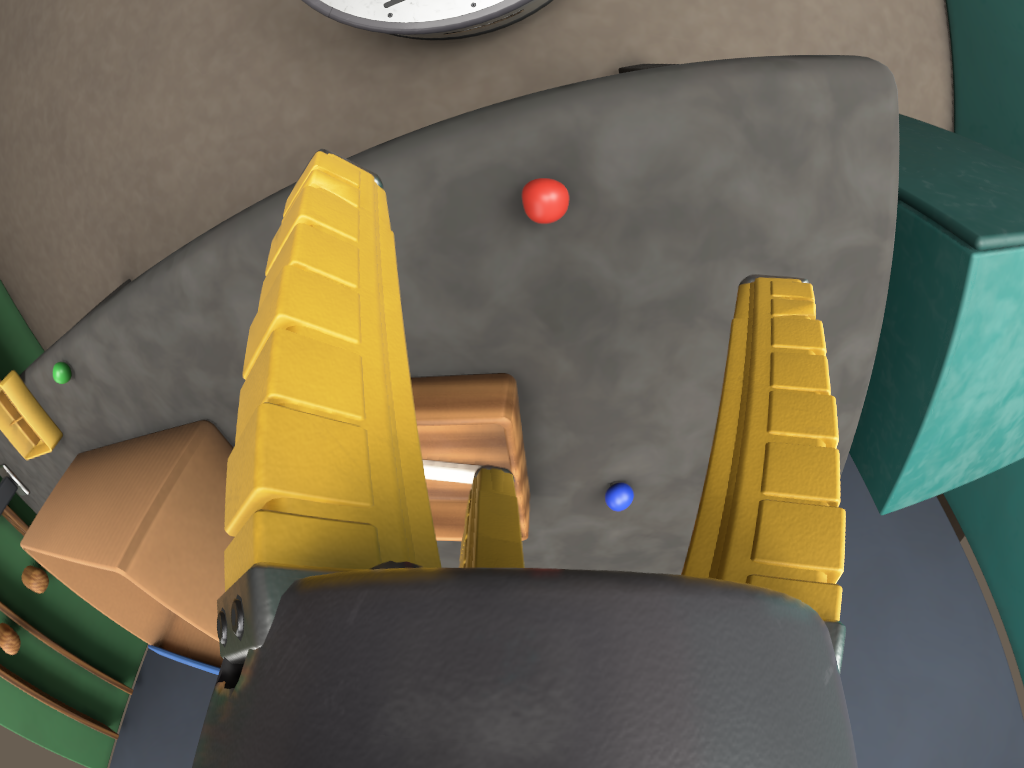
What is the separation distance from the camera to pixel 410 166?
0.779ft

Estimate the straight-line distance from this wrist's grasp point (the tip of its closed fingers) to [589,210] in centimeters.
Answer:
14.7

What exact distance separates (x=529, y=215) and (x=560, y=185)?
2.4cm

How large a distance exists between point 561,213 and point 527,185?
0.078 feet

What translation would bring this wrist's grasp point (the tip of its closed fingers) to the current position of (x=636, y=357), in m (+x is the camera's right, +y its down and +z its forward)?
(0.079, -0.004, 0.178)

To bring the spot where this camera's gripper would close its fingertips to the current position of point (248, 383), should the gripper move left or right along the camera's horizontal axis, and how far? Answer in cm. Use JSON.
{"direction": "left", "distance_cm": 4.7}

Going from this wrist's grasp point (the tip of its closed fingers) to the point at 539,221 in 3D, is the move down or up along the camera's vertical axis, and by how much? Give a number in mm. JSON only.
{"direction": "up", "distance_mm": 73}

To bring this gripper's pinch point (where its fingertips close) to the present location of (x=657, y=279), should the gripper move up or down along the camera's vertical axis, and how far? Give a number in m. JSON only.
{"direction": "up", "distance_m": 0.051}

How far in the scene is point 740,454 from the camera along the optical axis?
7.3 cm

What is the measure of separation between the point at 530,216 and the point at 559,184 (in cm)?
2.4

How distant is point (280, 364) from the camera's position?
0.173ft

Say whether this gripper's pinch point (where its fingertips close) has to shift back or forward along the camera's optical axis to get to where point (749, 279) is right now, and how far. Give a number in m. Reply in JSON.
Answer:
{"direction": "back", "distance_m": 0.022}

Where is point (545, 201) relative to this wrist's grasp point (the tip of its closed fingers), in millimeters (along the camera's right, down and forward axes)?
(9, -80, 90)

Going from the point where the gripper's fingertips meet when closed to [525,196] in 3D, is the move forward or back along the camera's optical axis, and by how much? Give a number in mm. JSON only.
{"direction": "forward", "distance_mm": 95}

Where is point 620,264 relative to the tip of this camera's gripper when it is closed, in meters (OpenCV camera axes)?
(0.058, -0.059, 0.135)

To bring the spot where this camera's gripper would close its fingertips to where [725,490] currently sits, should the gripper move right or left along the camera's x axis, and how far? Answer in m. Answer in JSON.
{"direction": "right", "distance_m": 0.028}

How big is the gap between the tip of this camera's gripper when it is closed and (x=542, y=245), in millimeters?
147

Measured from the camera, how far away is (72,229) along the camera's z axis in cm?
98.3

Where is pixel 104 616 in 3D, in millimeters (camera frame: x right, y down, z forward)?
(-1926, 1099, 1349)

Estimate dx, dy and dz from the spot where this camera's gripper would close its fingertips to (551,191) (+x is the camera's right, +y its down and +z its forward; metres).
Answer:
(0.012, -0.085, 0.088)
